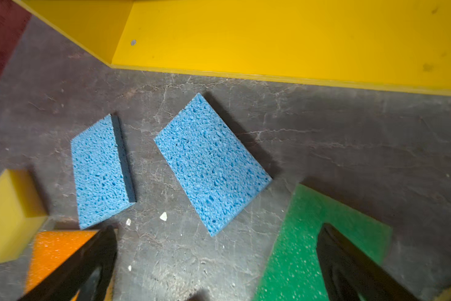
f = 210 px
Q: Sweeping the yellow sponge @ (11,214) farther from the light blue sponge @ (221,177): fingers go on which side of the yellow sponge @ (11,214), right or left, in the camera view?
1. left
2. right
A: 2
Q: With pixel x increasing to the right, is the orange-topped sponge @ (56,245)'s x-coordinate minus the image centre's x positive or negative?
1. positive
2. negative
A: 2
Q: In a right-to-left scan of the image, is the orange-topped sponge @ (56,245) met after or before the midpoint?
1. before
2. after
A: 2
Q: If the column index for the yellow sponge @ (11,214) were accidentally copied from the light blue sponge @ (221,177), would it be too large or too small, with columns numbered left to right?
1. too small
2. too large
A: 2
